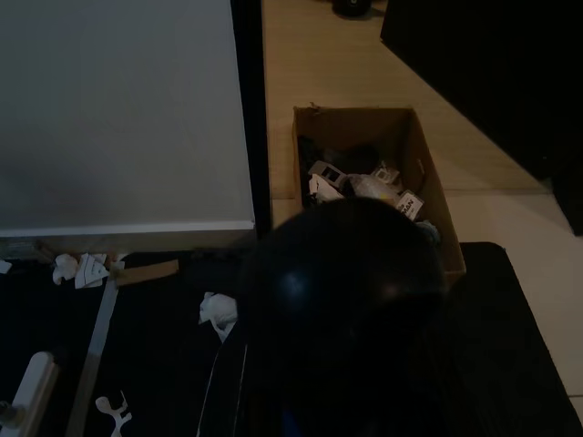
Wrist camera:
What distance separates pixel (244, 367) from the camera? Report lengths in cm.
8.1cm
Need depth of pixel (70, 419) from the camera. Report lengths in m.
0.609m
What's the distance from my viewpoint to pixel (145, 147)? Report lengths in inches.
21.6in
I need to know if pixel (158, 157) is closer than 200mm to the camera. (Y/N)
N
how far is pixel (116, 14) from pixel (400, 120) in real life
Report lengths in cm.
64.8cm
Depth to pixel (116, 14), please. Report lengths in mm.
381mm
